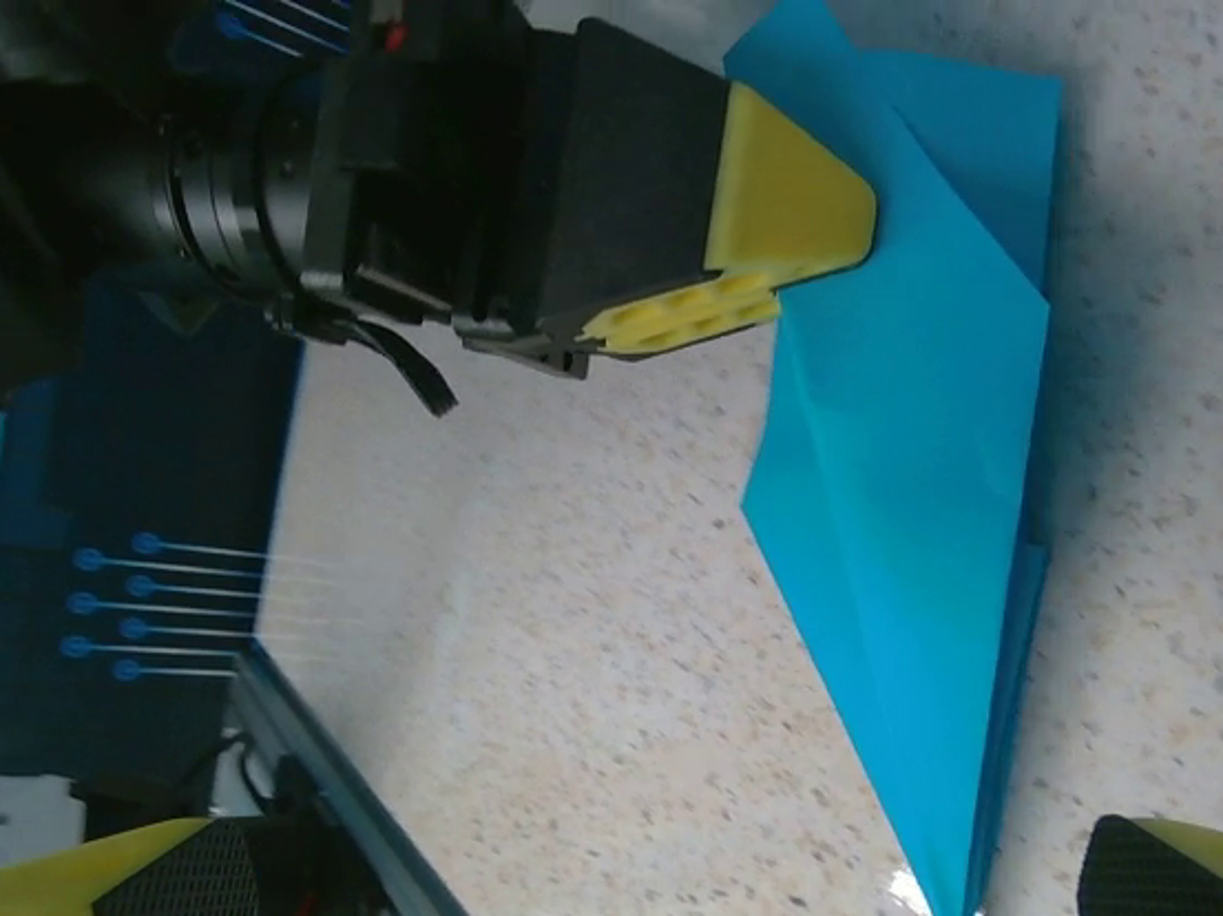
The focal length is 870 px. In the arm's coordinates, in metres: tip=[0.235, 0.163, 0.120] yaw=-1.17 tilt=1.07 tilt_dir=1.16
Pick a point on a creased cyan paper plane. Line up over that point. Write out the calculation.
Creased cyan paper plane: pixel (883, 498)
Where the gripper would land: (1143, 805)
Error right in the image ≈ -0.031 m
Error up in the image ≈ 0.063 m
Image right, in the arm's axes = (cos(yaw), sin(yaw)) = (cos(-1.17), sin(-1.17)) = (0.390, -0.921)
Image up, in the arm's axes = (-sin(yaw), cos(yaw)) = (0.921, 0.390)
Move = error right · image right + error up · image up = -0.031 · (0.390, -0.921) + 0.063 · (0.921, 0.390) = (0.046, 0.053) m
New position = tip + move = (0.235, 0.163) + (0.046, 0.053) = (0.281, 0.216) m
Distance to move = √(0.046² + 0.053²) = 0.070 m
Already lined up (within 0.02 m)? 0.070 ≥ 0.02, so no
